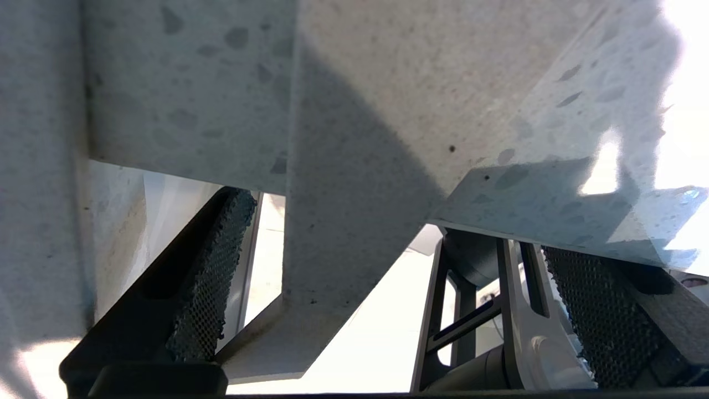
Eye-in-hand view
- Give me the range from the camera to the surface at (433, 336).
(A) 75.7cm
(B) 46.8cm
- B
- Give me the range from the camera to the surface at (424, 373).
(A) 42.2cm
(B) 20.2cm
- A
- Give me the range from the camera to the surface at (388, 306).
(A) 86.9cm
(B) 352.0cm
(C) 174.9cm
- C
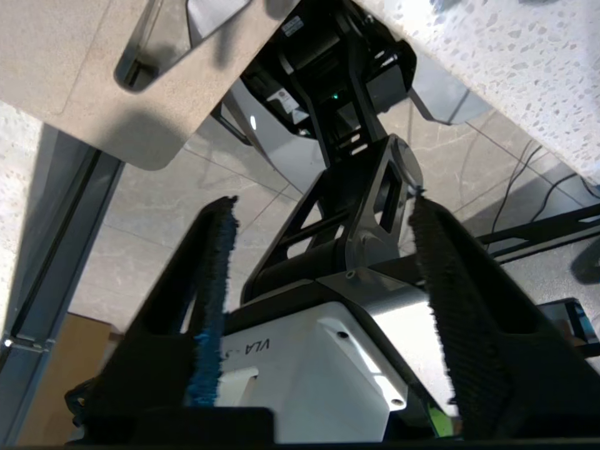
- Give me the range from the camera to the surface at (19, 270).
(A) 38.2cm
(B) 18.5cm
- A
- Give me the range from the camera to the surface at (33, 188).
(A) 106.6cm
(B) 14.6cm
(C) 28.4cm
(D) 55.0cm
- C
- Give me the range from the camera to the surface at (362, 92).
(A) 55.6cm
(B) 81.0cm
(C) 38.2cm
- B
